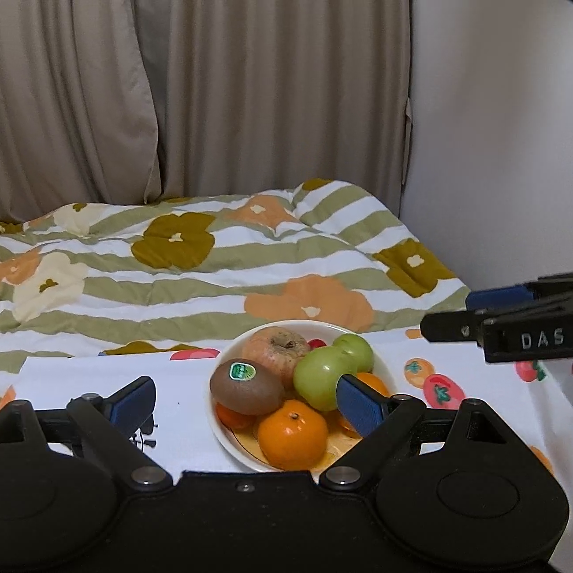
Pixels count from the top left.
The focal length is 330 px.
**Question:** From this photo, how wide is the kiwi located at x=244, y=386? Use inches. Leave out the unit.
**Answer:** 1.8

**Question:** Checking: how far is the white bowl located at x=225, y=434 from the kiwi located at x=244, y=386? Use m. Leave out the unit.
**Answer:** 0.054

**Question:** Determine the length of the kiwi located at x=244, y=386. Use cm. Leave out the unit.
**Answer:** 6.4

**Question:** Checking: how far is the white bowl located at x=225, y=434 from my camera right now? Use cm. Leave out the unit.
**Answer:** 28.1

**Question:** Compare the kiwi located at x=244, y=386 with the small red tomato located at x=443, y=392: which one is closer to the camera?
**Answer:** kiwi

